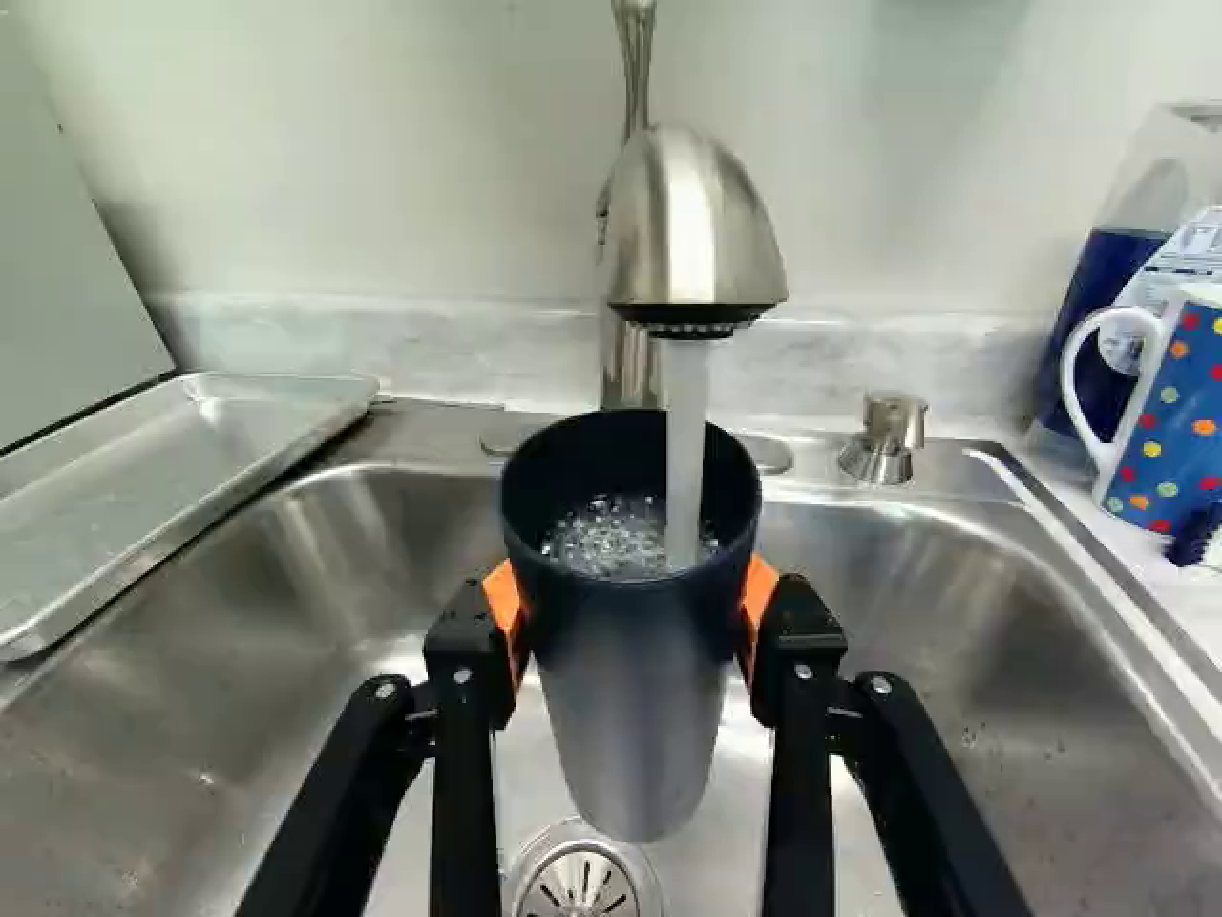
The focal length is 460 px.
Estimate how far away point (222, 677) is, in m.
0.296
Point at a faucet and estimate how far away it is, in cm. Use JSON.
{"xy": [690, 256], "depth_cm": 11.2}
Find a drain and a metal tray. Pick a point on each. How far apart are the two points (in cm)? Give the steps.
Drain: pixel (569, 874), depth ≈ 32.8 cm
Metal tray: pixel (117, 488), depth ≈ 34.2 cm
Gap across the image ≈ 44.8 cm
Depth gap = 34.2 − 32.8 = 1.4 cm
Total distance = √(gap across the image² + depth gap²) = √(44.8² + 1.4²) = 44.8 cm
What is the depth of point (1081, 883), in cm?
20.9
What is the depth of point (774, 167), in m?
0.351
